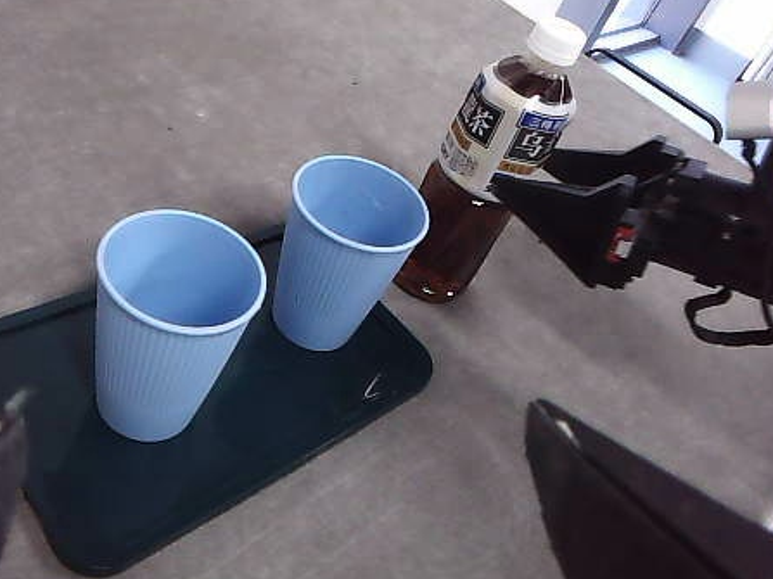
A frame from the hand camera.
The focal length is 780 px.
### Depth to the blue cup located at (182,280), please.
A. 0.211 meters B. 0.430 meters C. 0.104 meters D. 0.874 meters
B

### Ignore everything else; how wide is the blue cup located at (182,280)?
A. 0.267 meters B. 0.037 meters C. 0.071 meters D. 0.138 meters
C

